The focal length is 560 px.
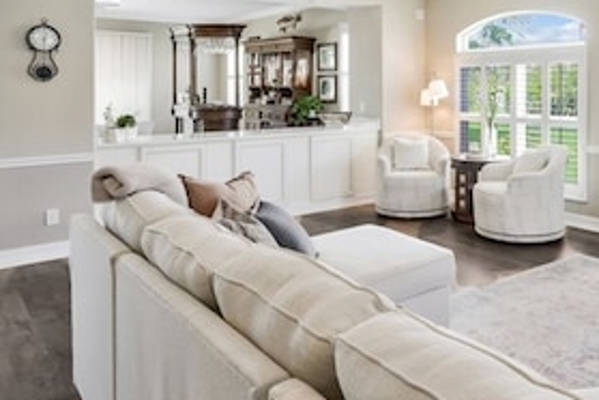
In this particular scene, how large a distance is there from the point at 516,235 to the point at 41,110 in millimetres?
3972

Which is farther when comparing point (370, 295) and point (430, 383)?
point (370, 295)

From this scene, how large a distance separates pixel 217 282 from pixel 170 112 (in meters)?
10.3

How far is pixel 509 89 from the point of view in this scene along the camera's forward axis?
5787 mm

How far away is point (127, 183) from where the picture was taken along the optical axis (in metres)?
2.60

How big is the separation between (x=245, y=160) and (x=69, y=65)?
5.82 ft

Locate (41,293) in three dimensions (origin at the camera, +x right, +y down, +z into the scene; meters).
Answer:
(-1.58, 0.55, 4.43)

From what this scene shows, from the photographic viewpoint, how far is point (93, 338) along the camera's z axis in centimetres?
252

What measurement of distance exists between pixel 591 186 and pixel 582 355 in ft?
9.22

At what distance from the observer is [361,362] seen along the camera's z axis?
1024 millimetres

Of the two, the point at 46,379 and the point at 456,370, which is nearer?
the point at 456,370

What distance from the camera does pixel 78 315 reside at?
280 centimetres

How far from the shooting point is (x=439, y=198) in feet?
19.4

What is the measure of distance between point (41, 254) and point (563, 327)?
4022mm

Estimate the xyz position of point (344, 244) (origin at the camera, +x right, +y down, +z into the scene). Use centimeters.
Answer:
(27, 23, 318)

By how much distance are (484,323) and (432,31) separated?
14.6ft

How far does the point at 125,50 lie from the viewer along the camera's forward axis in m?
11.2

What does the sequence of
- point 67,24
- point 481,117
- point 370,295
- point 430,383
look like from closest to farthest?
point 430,383
point 370,295
point 67,24
point 481,117

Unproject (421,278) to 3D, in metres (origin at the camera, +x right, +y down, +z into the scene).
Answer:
(0.63, 0.38, 2.84)

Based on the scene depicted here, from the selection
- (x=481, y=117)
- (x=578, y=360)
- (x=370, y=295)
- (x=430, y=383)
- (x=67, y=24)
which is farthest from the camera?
(x=481, y=117)

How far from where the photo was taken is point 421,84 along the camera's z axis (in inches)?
273

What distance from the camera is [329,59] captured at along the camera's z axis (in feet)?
27.7
